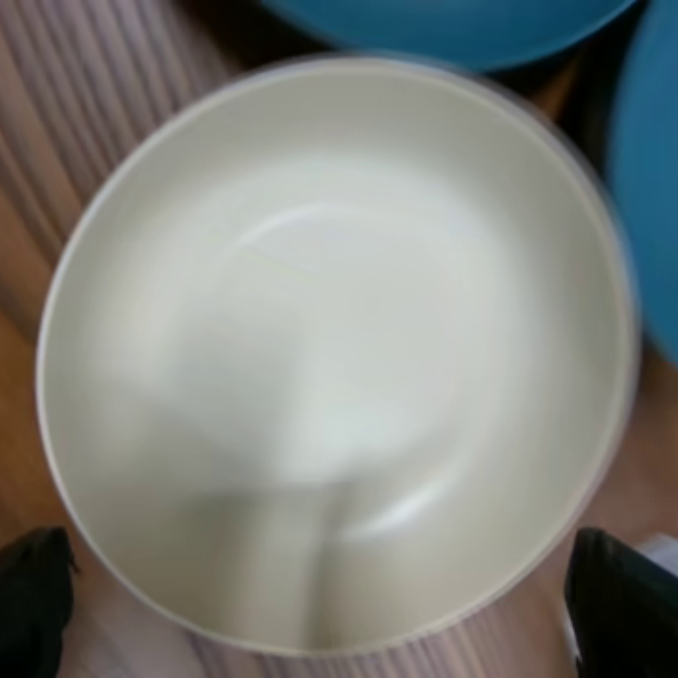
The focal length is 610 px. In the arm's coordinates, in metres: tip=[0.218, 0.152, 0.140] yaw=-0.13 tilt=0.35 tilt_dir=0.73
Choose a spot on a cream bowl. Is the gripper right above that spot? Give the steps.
Cream bowl: pixel (332, 349)
Where the gripper would land: (233, 353)
Error right in the image: about 0.040 m
Error up in the image: about 0.000 m
Image right, in the arm's axes = (cos(yaw), sin(yaw)) = (cos(-0.13), sin(-0.13)) = (0.992, -0.130)
Image up, in the arm's axes = (-sin(yaw), cos(yaw)) = (0.130, 0.992)
Move = error right * image right + error up * image up = 0.040 * (0.992, -0.130) + 0.000 * (0.130, 0.992) = (0.040, -0.005) m
Target = tip + move = (0.218, 0.152) + (0.040, -0.005) = (0.258, 0.147) m
Distance to move = sqrt(0.040^2 + (-0.005)^2) = 0.040 m
Lined up (within 0.02 m)? 0.040 >= 0.02, so no
